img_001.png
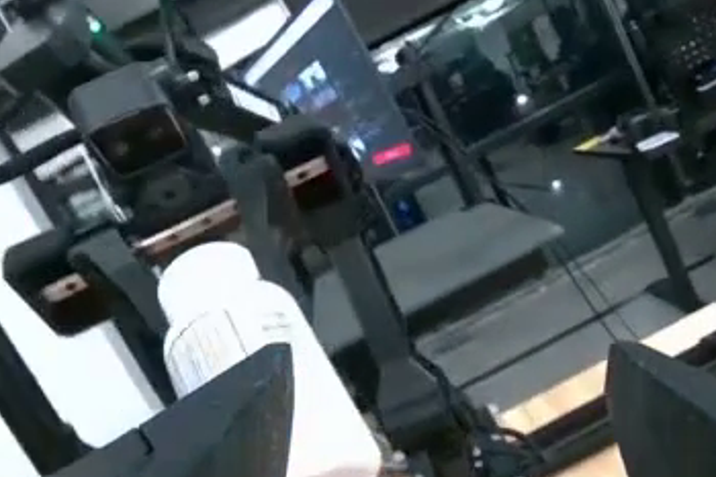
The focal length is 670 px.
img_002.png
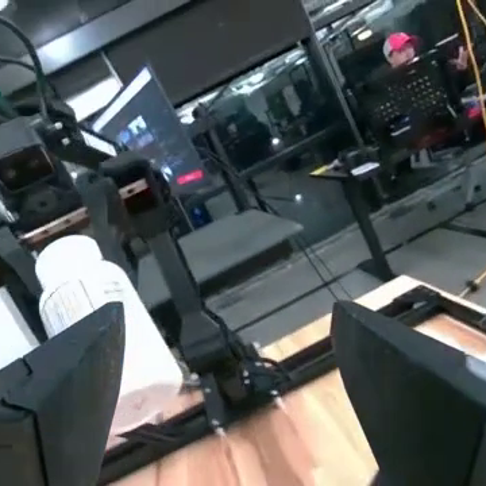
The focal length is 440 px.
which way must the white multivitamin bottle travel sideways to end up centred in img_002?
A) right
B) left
A
